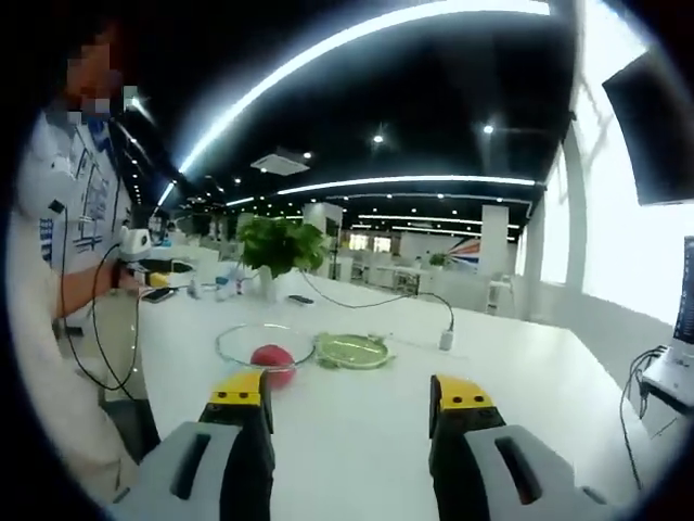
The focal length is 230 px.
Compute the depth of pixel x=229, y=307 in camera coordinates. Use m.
0.65

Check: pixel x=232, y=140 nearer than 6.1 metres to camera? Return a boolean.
True

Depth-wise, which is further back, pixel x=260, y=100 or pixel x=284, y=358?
pixel x=260, y=100

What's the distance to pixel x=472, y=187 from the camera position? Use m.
4.30

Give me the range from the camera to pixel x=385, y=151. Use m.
3.45

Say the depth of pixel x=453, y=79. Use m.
1.64

